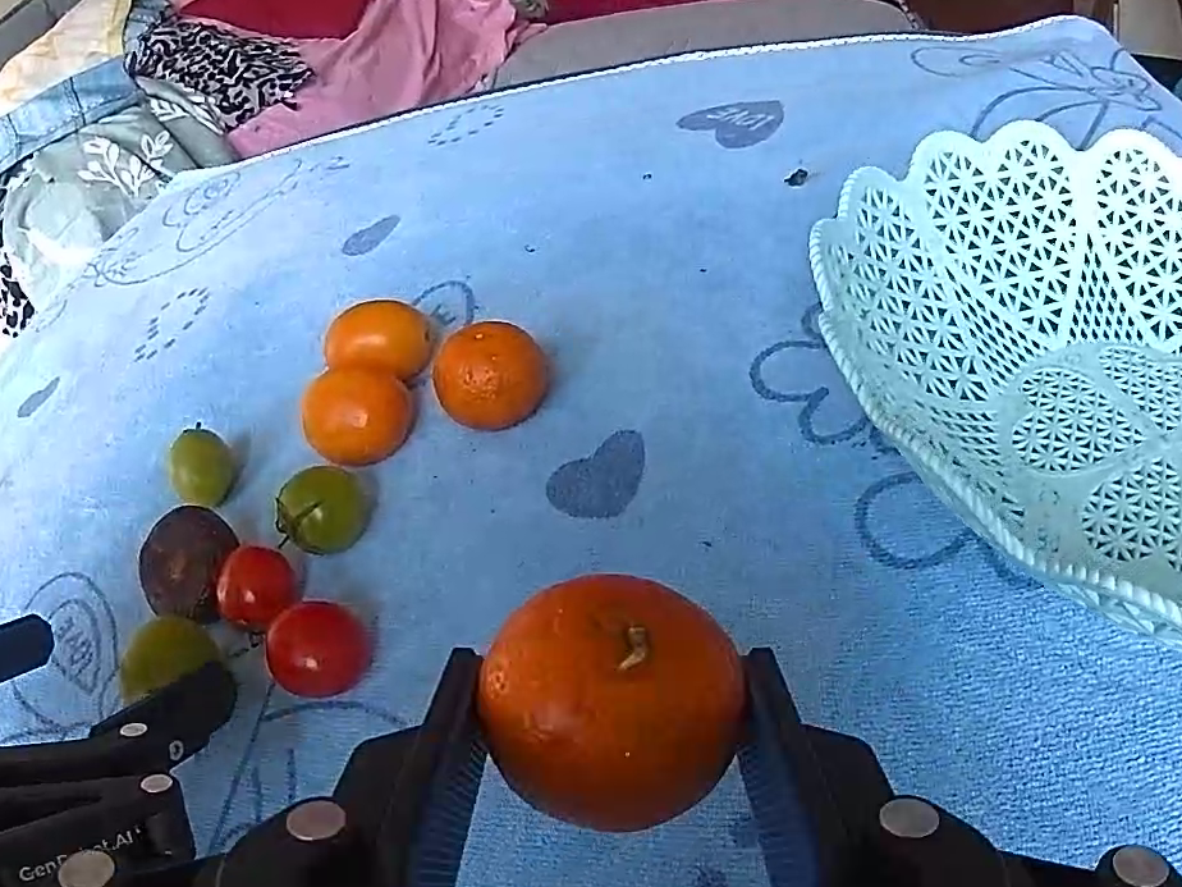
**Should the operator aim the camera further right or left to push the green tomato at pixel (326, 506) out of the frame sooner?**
right

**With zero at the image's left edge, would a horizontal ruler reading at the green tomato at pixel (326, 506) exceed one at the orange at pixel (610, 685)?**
no

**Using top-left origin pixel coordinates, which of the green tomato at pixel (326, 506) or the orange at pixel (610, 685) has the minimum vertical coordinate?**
the green tomato

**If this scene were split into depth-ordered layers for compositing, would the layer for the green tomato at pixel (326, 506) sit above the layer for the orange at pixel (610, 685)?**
no

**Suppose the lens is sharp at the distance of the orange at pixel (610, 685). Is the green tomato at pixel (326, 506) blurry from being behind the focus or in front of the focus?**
behind the focus

